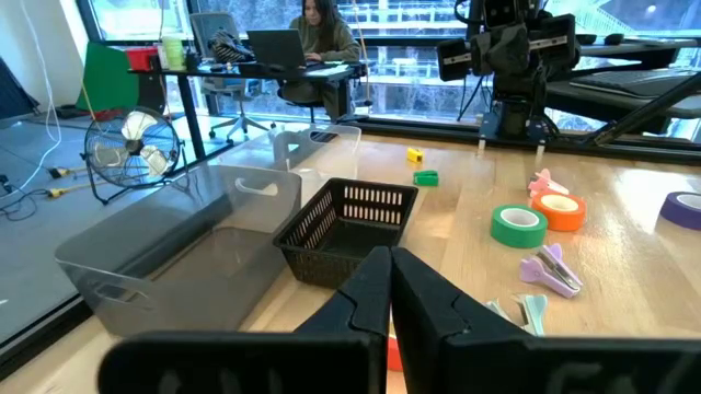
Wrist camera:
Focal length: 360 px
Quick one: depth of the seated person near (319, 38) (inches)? 97.5 inches.
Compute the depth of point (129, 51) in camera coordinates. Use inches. 93.7 inches.
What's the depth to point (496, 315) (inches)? 2.5 inches.
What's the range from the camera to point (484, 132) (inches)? 28.2 inches.
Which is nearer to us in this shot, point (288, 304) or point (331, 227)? Point (288, 304).
